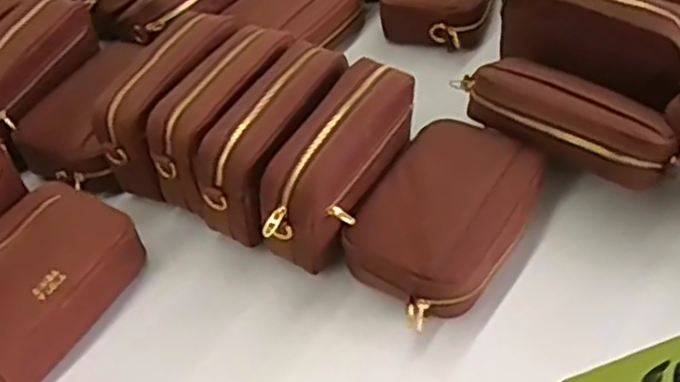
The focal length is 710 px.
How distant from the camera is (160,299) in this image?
655 mm

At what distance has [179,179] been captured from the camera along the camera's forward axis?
0.634 meters

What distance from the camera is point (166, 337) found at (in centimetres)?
64.5

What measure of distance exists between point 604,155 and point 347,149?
21.8 centimetres

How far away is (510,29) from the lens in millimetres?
737

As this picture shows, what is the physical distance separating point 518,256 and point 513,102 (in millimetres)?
141

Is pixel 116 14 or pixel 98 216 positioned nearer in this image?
pixel 98 216

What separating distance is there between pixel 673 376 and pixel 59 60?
0.678 metres

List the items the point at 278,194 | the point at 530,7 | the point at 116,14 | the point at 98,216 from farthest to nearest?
the point at 116,14 > the point at 530,7 > the point at 98,216 > the point at 278,194

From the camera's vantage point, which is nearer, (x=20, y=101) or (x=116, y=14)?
(x=20, y=101)

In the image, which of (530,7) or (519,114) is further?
(530,7)

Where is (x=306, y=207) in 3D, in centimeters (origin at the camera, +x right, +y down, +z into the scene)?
(-2.7, 1.3, 56.9)

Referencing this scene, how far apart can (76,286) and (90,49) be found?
1.038 feet

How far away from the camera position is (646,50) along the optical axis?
65.6cm

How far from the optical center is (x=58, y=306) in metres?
0.583

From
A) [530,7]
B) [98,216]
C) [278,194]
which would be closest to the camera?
[278,194]

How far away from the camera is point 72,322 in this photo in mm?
588

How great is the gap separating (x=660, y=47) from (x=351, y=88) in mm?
288

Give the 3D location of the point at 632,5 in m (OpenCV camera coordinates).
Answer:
(0.271, -0.172, 0.653)

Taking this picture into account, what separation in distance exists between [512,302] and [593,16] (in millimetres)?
286

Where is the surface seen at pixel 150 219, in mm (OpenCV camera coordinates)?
(-186, 28, 693)

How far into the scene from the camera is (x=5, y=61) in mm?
695

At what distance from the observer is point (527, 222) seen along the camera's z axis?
61.5 cm
